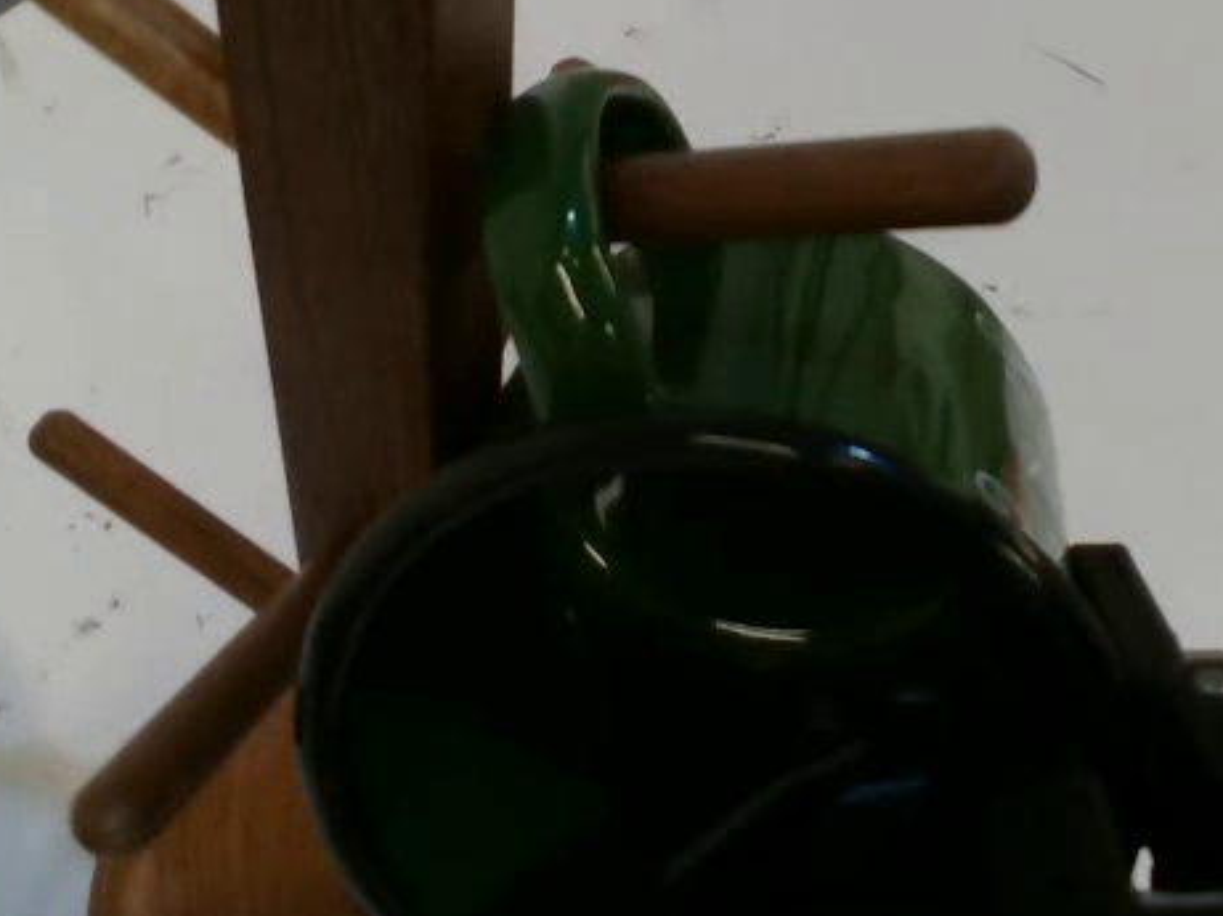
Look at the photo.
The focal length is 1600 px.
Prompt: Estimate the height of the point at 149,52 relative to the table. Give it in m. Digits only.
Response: 0.278

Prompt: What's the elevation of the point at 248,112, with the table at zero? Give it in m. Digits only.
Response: 0.284

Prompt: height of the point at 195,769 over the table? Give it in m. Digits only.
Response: 0.225

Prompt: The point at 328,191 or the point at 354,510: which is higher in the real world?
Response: point at 328,191

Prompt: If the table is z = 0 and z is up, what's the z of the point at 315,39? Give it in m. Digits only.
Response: 0.296

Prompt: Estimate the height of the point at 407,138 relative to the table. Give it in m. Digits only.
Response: 0.287

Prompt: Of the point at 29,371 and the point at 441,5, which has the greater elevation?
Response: point at 441,5

